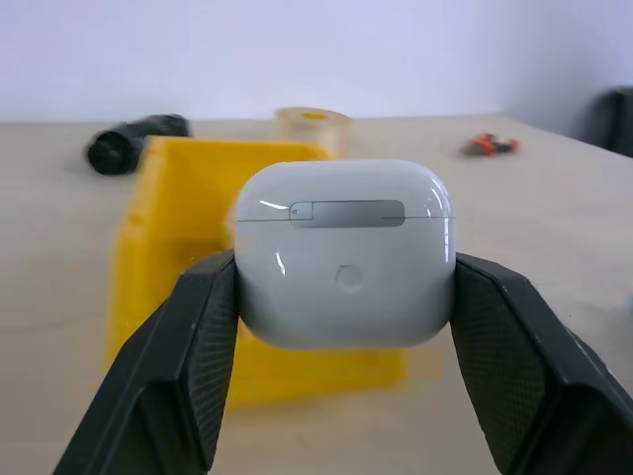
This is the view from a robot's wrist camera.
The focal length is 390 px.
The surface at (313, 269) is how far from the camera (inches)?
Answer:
3.5 inches
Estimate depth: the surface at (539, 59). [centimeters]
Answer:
81.1 centimeters
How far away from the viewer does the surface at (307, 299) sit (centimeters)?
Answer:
8.8 centimeters
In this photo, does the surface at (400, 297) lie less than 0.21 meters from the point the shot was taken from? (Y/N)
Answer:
Y
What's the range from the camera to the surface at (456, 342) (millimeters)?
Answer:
92 millimeters
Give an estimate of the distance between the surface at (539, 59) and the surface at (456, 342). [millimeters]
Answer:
933 millimeters
